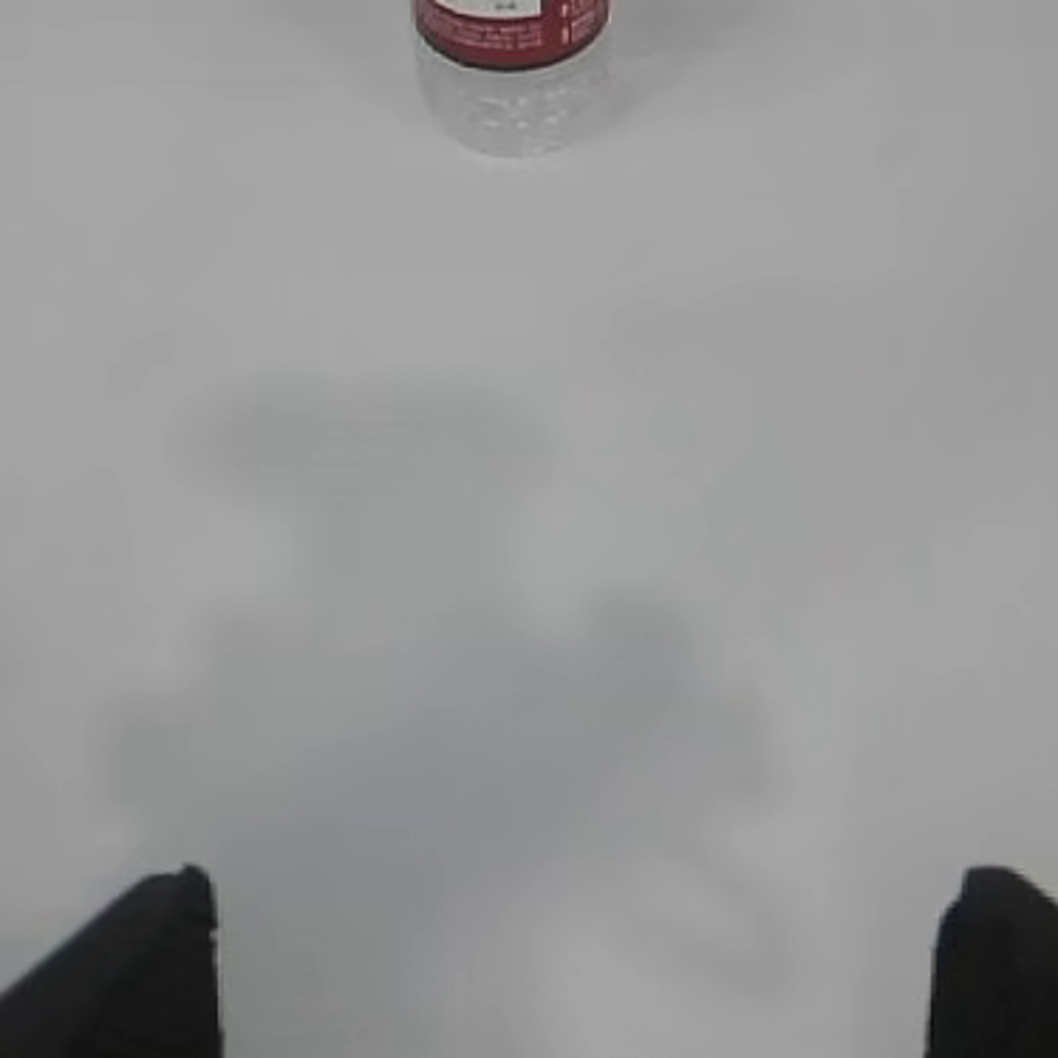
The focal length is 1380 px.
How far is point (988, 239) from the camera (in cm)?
43.6
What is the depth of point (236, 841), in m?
0.344
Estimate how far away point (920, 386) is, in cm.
40.8
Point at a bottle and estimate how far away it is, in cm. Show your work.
Pixel: (519, 83)
Opposite edges: (422, 77), (609, 77)
Size in pixels = 609 - 422 = 187 px
Actual size ≈ 6.0 cm
Distance from the camera = focal length * actual size / size in pixels = 1380 * 6.0 / 187 = 44.3 cm
